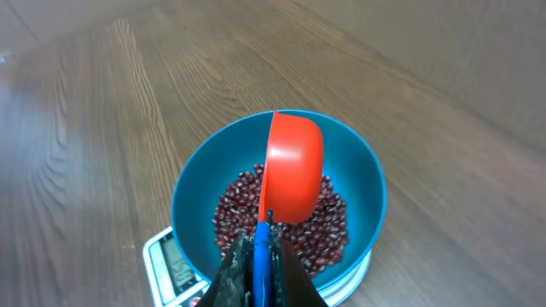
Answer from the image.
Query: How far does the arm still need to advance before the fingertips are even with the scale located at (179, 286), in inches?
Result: 4.5 inches in the pointing direction.
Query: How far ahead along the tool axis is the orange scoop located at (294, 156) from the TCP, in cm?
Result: Around 5.4 centimeters forward.
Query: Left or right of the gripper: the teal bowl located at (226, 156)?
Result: The answer is left.
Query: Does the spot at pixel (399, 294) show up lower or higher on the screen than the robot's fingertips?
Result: In the photo, the spot at pixel (399, 294) appears lower than the robot's fingertips.
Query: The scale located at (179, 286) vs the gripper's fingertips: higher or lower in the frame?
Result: In the frame, the scale located at (179, 286) appears lower than the gripper's fingertips.
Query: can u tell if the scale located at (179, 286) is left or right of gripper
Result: Left, I think.
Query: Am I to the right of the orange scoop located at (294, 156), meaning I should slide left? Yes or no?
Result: No
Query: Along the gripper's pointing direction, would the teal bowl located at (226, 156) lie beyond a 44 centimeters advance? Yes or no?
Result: No
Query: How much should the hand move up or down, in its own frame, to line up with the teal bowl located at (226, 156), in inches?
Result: It's 1.9 inches down.
